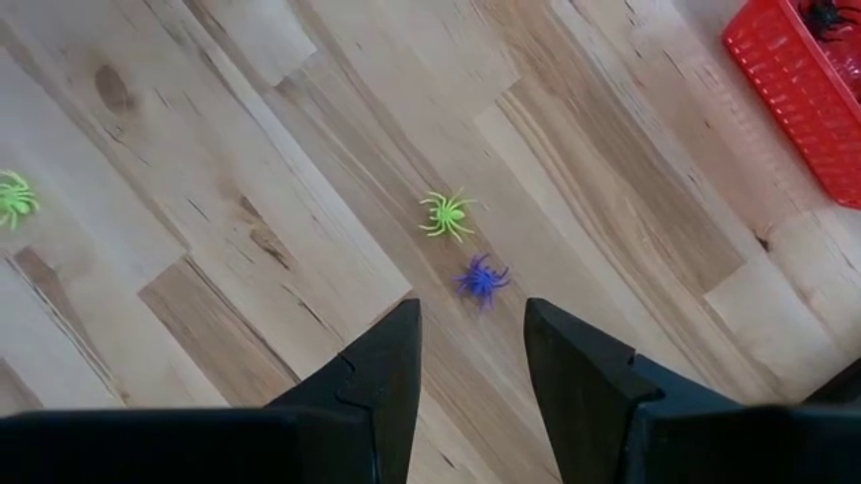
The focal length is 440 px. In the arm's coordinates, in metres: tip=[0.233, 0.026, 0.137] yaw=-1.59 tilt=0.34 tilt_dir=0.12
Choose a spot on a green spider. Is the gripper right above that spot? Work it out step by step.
Green spider: at (447, 214)
Spot straight below the gripper: (468, 267)
Gap right in the image ≈ -0.013 m
Gap up in the image ≈ 0.032 m
Image right, in the arm's axes = (cos(yaw), sin(yaw)) = (cos(-1.59), sin(-1.59)) = (-0.019, -1.000)
Image up, in the arm's axes = (-sin(yaw), cos(yaw)) = (1.000, -0.019)
Move = gap right × image right + gap up × image up = -0.013 × (-0.019, -1.000) + 0.032 × (1.000, -0.019) = (0.032, 0.012) m
New position = tip + move = (0.233, 0.026) + (0.032, 0.012) = (0.265, 0.038) m
Distance to move = √(0.032² + 0.012²) = 0.034 m
Lined up (within 0.02 m)? 0.034 ≥ 0.02, so no
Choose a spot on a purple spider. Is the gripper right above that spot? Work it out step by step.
Purple spider: at (482, 280)
Spot straight below the gripper: (468, 267)
Gap right in the image ≈ 0.008 m
Gap up in the image ≈ -0.007 m
Image right, in the arm's axes = (cos(yaw), sin(yaw)) = (cos(-1.59), sin(-1.59)) = (-0.019, -1.000)
Image up, in the arm's axes = (-sin(yaw), cos(yaw)) = (1.000, -0.019)
Move = gap right × image right + gap up × image up = 0.008 × (-0.019, -1.000) + (-0.007) × (1.000, -0.019) = (-0.007, -0.008) m
New position = tip + move = (0.233, 0.026) + (-0.007, -0.008) = (0.226, 0.018) m
Distance to move = √((-0.007)² + (-0.008)²) = 0.011 m
Lined up (within 0.02 m)? 0.011 < 0.02, so yes
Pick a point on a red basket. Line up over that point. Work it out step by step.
Red basket: at (802, 71)
Spot straight below the gripper: (468, 267)
Gap right in the image ≈ 0.164 m
Gap up in the image ≈ 0.101 m
Image right, in the arm's axes = (cos(yaw), sin(yaw)) = (cos(-1.59), sin(-1.59)) = (-0.019, -1.000)
Image up, in the arm's axes = (-sin(yaw), cos(yaw)) = (1.000, -0.019)
Move = gap right × image right + gap up × image up = 0.164 × (-0.019, -1.000) + 0.101 × (1.000, -0.019) = (0.098, -0.166) m
New position = tip + move = (0.233, 0.026) + (0.098, -0.166) = (0.331, -0.140) m
Distance to move = √(0.098² + (-0.166)²) = 0.193 m
Already lined up (within 0.02 m)? 0.193 ≥ 0.02, so no
